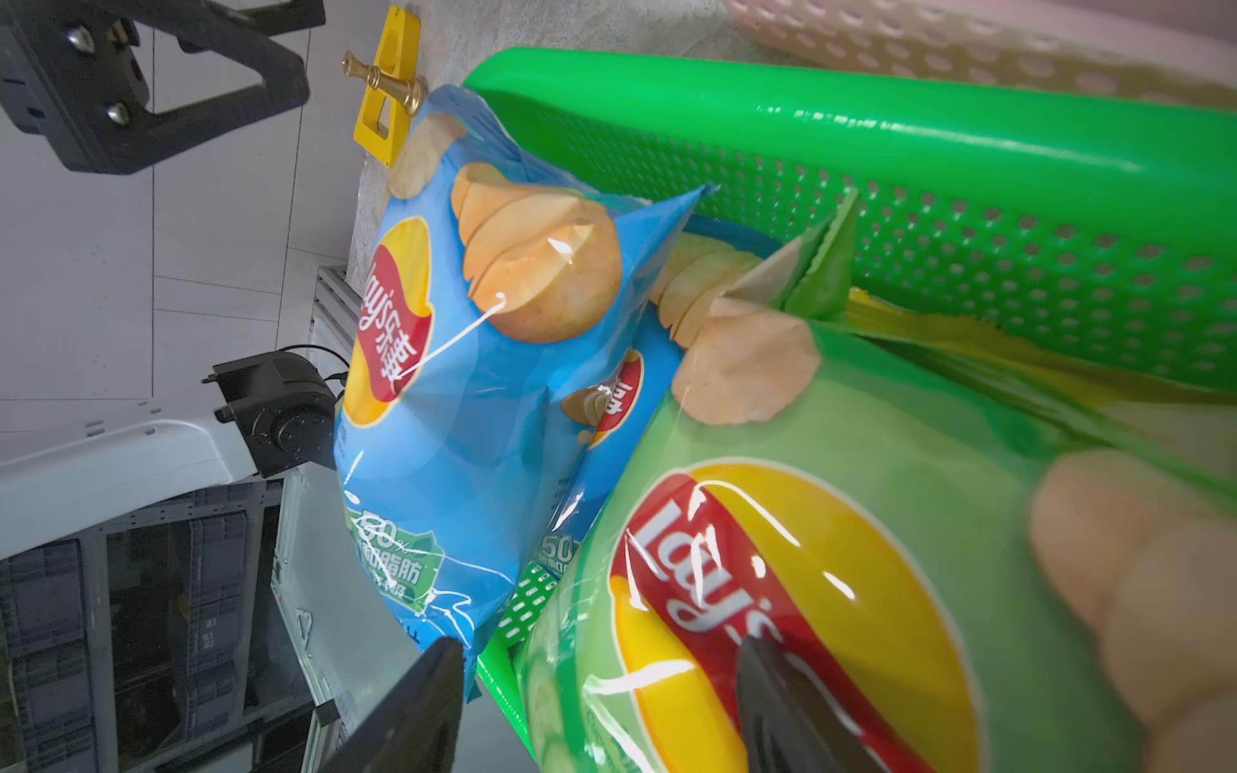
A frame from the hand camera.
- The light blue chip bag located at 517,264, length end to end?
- 176 millimetres
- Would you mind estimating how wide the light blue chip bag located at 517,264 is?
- 98 millimetres
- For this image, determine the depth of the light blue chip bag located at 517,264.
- 132 millimetres
